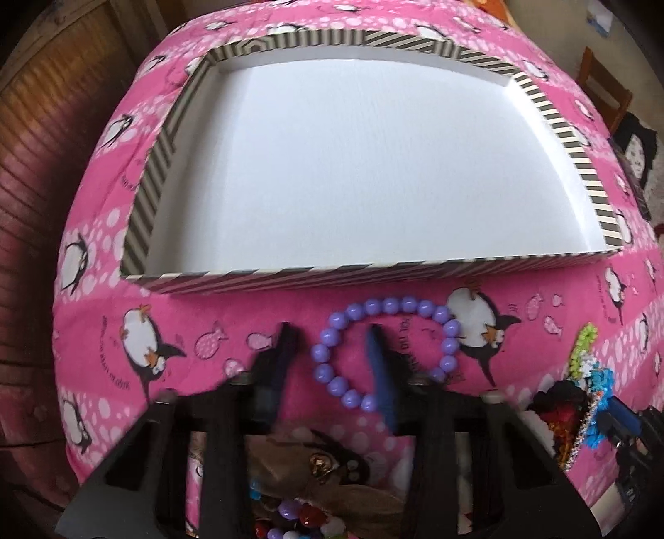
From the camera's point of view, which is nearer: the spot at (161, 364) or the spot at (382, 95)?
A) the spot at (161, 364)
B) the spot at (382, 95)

A) the spot at (161, 364)

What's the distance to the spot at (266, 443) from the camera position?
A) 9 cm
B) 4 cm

A) 9 cm

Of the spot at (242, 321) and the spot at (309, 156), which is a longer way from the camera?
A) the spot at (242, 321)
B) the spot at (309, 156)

B) the spot at (309, 156)

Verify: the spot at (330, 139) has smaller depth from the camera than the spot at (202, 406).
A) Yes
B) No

B) No

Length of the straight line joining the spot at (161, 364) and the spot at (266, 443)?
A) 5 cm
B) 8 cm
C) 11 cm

B) 8 cm

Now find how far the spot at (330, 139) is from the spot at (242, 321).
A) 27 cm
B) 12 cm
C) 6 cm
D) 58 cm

B) 12 cm

